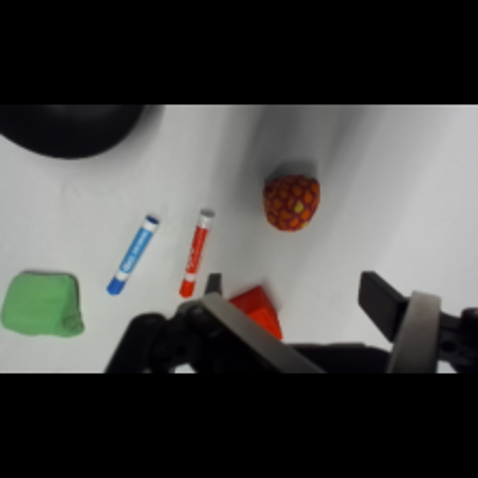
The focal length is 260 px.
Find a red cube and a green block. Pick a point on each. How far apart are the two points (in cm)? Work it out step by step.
Red cube: pixel (257, 310), depth ≈ 32.9 cm
Green block: pixel (43, 304), depth ≈ 33.3 cm
Gap in the image plane ≈ 27.5 cm
Depth gap = 33.3 − 32.9 = 0.4 cm
Distance = √(gap in the image plane² + depth gap²) = √(27.5² + 0.4²) = 27.5 cm
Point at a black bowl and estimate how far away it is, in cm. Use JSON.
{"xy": [69, 131], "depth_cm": 27.3}
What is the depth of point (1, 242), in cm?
33.1
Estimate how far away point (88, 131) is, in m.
0.276
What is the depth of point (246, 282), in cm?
35.9
